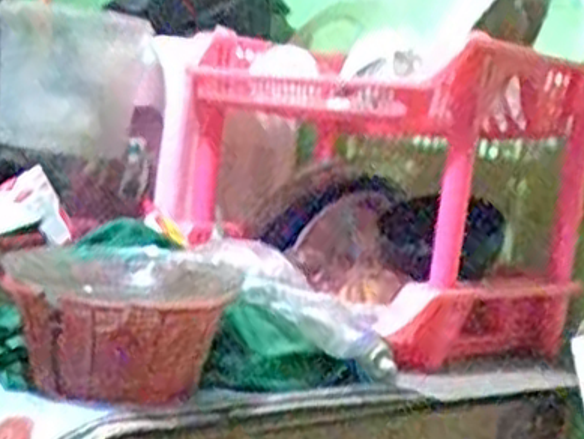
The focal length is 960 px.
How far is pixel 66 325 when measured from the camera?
2.510ft

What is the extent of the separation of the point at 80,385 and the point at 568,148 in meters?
0.672

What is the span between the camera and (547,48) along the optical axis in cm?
113.5

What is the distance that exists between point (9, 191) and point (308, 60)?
39.9 centimetres

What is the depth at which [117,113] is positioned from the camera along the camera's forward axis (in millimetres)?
1258

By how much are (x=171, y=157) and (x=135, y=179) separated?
58 mm

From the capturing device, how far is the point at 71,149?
1.240 meters

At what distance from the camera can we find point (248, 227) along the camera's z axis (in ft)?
4.195

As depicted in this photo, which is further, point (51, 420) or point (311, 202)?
point (311, 202)

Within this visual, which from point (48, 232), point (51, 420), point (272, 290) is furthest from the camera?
point (48, 232)

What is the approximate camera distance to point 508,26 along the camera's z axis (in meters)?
1.052

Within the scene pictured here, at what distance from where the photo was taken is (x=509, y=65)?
1.077m

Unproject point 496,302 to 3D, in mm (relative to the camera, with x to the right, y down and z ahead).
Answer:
(240, 98, 1151)

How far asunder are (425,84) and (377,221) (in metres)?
0.212

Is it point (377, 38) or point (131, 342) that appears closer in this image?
point (131, 342)

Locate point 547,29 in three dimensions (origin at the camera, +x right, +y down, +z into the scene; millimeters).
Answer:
(290, -216, 1115)

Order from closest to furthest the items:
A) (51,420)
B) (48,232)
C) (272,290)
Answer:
(51,420) → (272,290) → (48,232)

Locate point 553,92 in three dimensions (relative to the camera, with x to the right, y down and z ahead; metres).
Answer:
(0.299, -0.146, 1.127)

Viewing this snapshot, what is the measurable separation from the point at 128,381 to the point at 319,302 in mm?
203

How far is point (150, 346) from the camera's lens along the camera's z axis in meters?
0.785

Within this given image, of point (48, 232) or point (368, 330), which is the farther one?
point (48, 232)

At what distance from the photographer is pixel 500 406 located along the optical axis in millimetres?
1067
